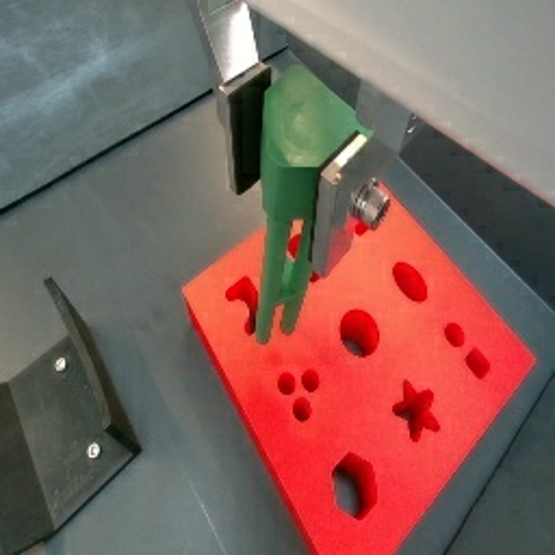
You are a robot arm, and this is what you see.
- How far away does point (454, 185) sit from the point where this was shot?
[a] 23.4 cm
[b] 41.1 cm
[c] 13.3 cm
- [b] 41.1 cm
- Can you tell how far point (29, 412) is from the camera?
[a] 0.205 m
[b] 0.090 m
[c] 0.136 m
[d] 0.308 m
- [d] 0.308 m
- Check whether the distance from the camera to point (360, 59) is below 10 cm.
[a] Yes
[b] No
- [a] Yes
